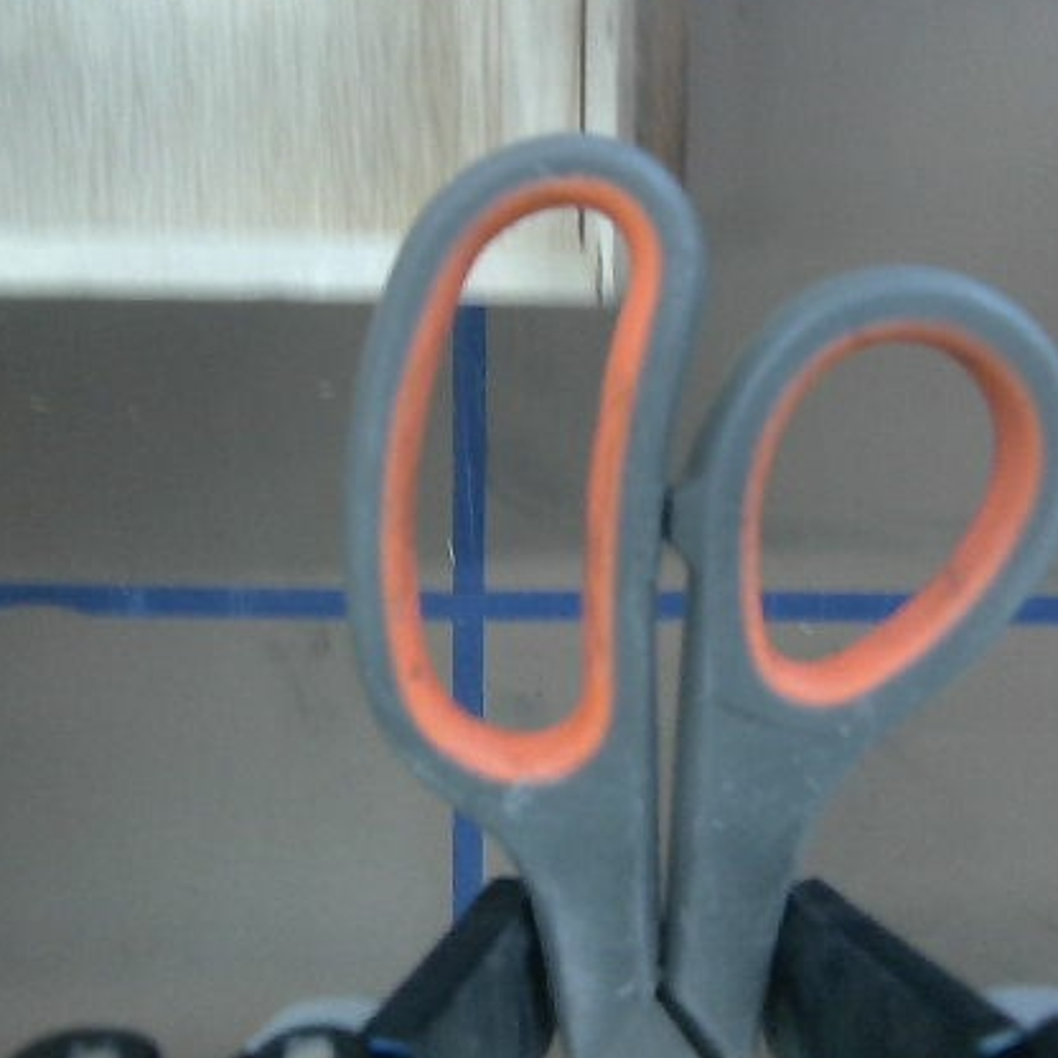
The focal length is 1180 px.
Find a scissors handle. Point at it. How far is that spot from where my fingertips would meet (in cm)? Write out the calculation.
Where the fingertips would meet: pixel (652, 923), depth: about 16.0 cm
Scissors handle: pixel (563, 792), depth: about 13.0 cm
Ahead = object depth - fingertip depth = 13.0 - 16.0 = -3.0 cm
Right of the fingertips: about -1.2 cm
Down from the fingertips: about -2.5 cm
Distance = sqrt(ahead^2 + right^2 + down^2) = sqrt((-3.0)^2 + (-1.2)^2 + (-2.5)^2) = 4.1 cm
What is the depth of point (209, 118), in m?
0.241
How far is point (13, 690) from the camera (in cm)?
37.3
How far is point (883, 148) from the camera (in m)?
0.357
